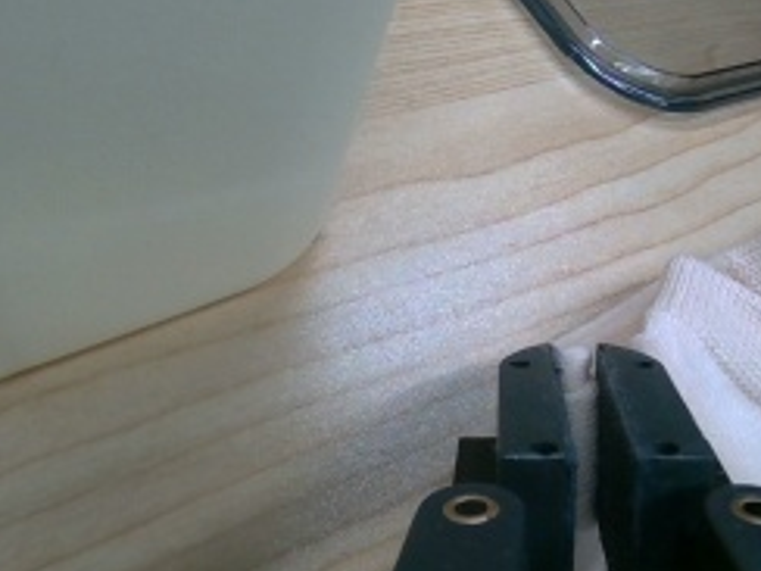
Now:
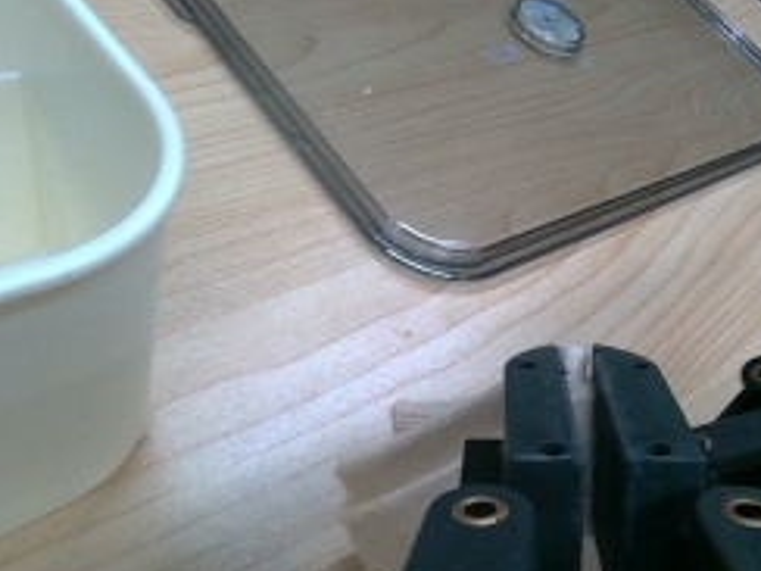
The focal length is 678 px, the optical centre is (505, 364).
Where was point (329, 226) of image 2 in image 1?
[515, 33]
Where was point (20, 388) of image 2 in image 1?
[250, 39]
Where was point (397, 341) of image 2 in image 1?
[598, 169]
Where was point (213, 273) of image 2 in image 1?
[391, 64]
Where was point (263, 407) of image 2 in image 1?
[453, 220]
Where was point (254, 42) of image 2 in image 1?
out of view
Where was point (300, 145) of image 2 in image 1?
out of view
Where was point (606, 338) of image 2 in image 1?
out of view
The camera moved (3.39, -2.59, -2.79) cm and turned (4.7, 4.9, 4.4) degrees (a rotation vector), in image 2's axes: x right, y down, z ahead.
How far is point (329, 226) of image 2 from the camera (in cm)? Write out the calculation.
Match in image 1: (515, 33)
Lens distortion: small
Without the rotation = (515, 33) rotated by (-4.7, -4.9, -4.4) degrees = (435, 101)
Shift in y = 101 - 226 = -125 px
Pixels from centre = 101 - 364 = -263 px
Depth = (focal length * move down - pixels from centre * move ahead) / shift = (678 * (-2.59) - (-263) * (-2.79)) / (-125) = (-1756.02 - 733.77) / (-125) = -2489.79 / (-125) = 19.9 cm
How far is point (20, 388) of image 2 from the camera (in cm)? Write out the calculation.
Match in image 1: (250, 39)
Lens distortion: small
Without the rotation = (250, 39) rotated by (-4.7, -4.9, -4.4) degrees = (169, 117)
Shift in y = 117 - 388 = -271 px
Pixels from centre = 117 - 364 = -247 px
Depth = (focal length * move down - pixels from centre * move ahead) / shift = (678 * (-2.59) - (-247) * (-2.79)) / (-271) = (-1756.02 - 689.13) / (-271) = -2445.15 / (-271) = 9.0 cm
